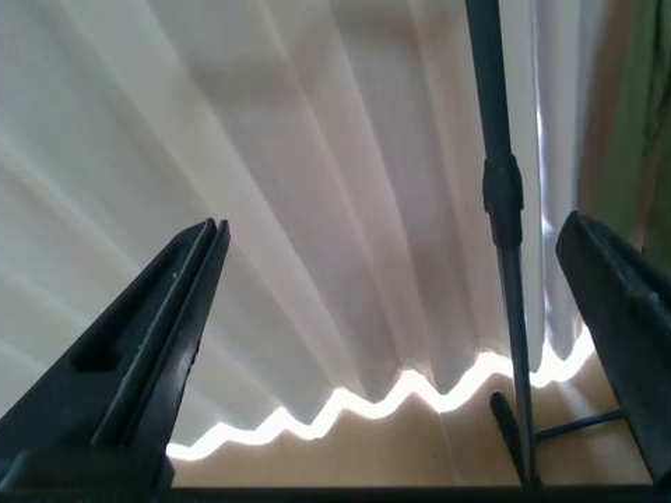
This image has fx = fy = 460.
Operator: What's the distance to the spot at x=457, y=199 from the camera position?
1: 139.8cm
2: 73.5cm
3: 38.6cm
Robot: 2: 73.5cm
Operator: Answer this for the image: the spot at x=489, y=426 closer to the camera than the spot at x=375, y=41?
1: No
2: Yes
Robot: 1: No
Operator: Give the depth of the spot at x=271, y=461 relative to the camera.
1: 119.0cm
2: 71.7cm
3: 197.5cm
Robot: 1: 119.0cm
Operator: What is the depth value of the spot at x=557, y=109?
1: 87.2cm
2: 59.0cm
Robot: 2: 59.0cm
